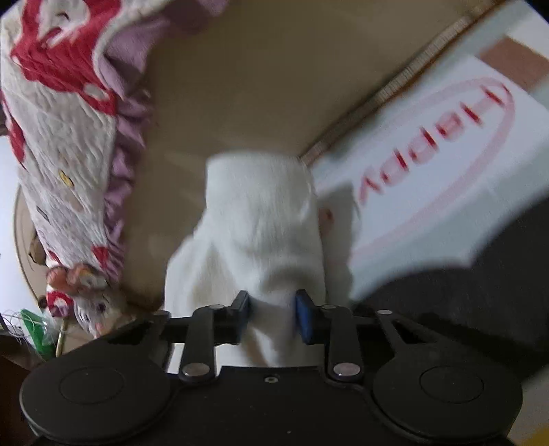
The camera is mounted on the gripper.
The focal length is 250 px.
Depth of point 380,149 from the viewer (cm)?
Around 20.5 centimetres.
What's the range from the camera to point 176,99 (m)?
Roughly 0.233 metres from the viewpoint.
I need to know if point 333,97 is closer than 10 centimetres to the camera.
no
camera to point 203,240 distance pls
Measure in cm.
Looks like 16.0 centimetres.
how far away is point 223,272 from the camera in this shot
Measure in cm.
That's 14.8 centimetres.
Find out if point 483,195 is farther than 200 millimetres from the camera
no
